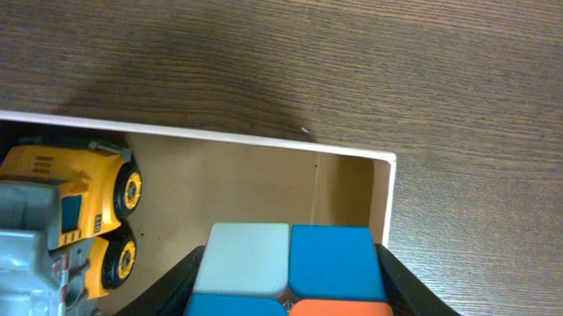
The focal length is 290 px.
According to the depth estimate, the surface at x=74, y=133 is 157 mm from the camera.
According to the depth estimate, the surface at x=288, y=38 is 197 mm from the camera.
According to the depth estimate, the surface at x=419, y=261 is 212 mm from the camera.
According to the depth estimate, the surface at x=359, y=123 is 204 mm from the camera.
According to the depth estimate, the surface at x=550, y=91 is 217 mm from the camera.
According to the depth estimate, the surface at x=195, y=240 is 195 mm from the camera.
